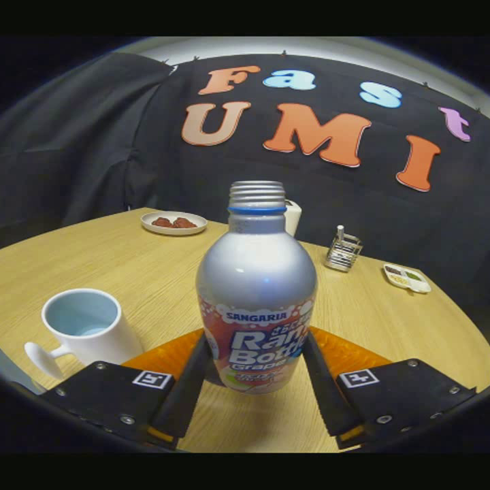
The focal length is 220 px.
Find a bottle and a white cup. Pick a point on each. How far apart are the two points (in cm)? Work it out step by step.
Bottle: at (255, 274), depth ≈ 9.7 cm
White cup: at (83, 315), depth ≈ 17.7 cm
Gap across the image ≈ 20.1 cm
Depth gap = 17.7 − 9.7 = 8.0 cm
Total distance = √(gap across the image² + depth gap²) = √(20.1² + 8.0²) = 21.6 cm
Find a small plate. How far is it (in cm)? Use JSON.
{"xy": [152, 229], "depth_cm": 65.7}
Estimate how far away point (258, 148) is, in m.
0.87
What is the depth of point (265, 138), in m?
0.84
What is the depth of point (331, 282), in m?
0.55
